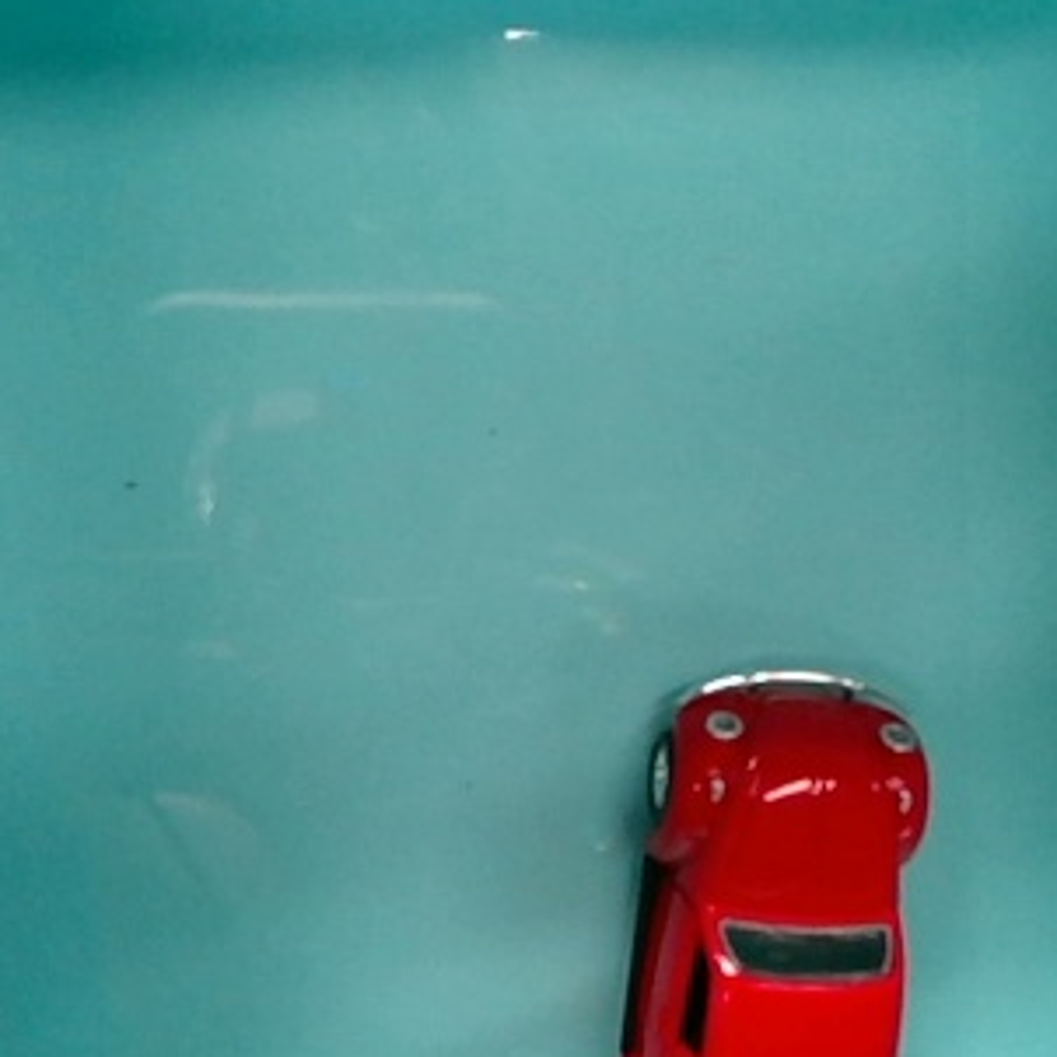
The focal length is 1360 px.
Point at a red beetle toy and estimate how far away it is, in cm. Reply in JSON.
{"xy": [789, 796], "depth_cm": 21.9}
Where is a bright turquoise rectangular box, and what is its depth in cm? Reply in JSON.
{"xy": [236, 299], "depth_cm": 21.3}
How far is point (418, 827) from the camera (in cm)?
23.7
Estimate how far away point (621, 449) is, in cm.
22.6
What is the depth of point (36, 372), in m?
0.21
